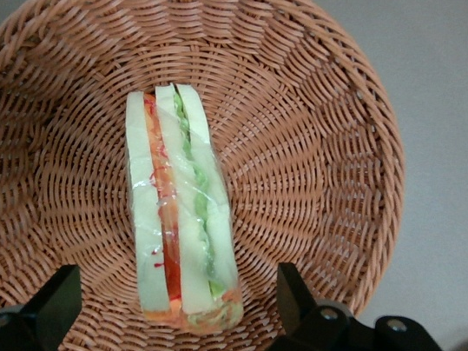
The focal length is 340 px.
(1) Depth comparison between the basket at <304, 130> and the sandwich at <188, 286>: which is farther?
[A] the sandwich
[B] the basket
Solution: B
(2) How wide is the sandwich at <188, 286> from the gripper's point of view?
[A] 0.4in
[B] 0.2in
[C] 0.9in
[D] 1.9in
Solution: D
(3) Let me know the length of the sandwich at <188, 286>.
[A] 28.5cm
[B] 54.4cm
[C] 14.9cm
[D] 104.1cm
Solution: C
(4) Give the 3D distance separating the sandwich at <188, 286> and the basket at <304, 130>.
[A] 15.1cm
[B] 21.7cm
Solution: A
